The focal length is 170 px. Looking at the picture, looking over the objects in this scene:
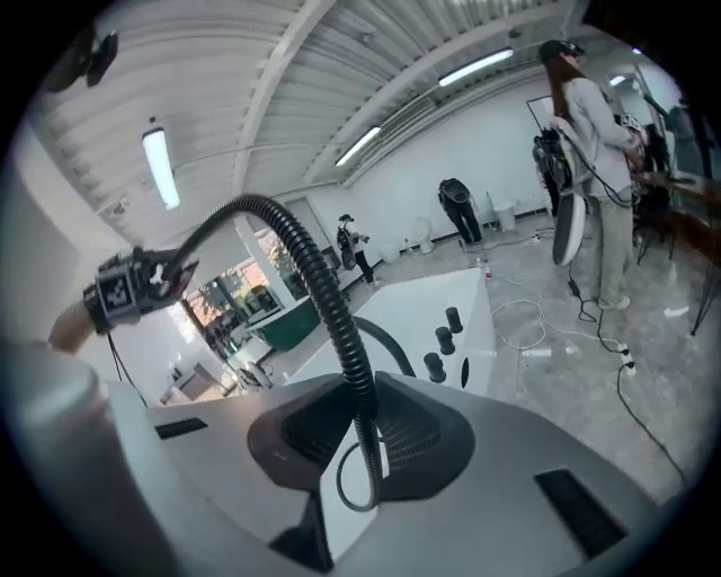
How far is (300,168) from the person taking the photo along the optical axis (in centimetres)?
306.5

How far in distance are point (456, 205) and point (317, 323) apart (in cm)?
327.6

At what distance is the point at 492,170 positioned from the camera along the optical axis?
2.453 m

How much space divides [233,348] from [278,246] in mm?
2312

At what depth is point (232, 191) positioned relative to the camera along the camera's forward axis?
7.689ft

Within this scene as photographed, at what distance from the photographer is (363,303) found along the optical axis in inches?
118.85

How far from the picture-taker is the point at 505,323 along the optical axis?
107.3cm

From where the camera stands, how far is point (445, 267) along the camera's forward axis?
257.4cm

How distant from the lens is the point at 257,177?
8.170ft

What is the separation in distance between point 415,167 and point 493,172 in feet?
5.651

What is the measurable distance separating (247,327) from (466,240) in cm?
450.2

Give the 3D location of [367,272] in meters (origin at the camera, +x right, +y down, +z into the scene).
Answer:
(0.113, -0.436, 3.793)

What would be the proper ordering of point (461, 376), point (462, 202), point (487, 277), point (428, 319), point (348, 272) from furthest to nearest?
point (348, 272) > point (462, 202) > point (487, 277) > point (428, 319) > point (461, 376)

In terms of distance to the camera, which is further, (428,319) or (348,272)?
(348,272)

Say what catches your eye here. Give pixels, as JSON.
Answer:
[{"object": "person", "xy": [601, 169]}, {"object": "hose", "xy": [306, 263]}]

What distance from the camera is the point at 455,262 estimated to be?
2541 mm

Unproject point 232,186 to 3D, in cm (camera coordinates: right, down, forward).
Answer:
(-225.3, -182.2, 224.4)

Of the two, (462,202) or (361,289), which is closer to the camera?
(462,202)
